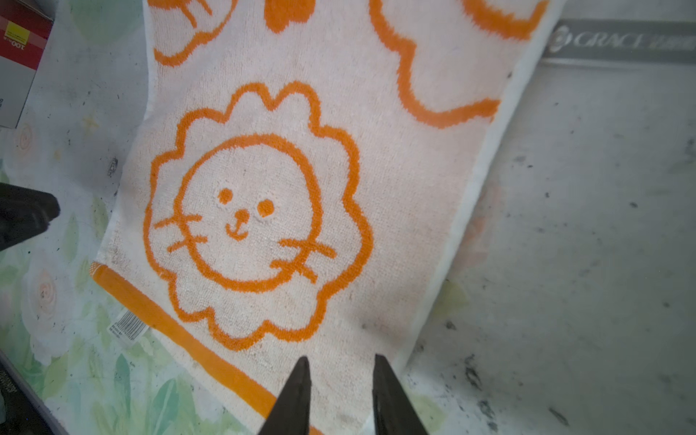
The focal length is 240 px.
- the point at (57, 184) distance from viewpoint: 25.7 cm.
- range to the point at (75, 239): 24.1 cm.
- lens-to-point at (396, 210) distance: 11.9 cm.
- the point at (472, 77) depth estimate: 10.4 cm.
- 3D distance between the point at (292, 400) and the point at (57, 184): 35.4 cm.
